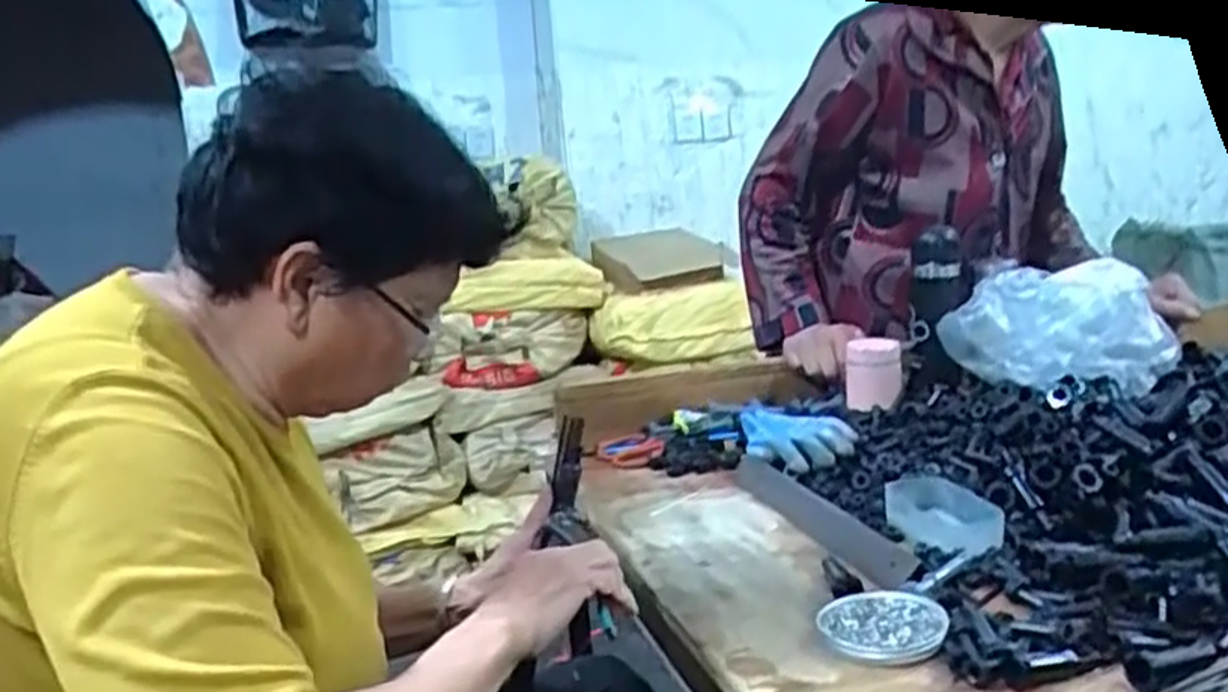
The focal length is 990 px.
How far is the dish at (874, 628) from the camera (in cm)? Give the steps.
Edges: (815, 626), (949, 626)
Physical size ≈ 9.7 cm
Apparent size = 949 − 815 = 134 px
Depth = focal length × physical size ÷ apparent size = 990 × 9.7 ÷ 134 = 71.7 cm
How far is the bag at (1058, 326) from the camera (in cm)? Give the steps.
Edges: (937, 327), (1179, 342)
Physical size ≈ 28.0 cm
Apparent size = √((1179 − 937)² + (342 − 327)²) = 242 px
Depth = focal length × physical size ÷ apparent size = 990 × 28.0 ÷ 242 = 114.5 cm
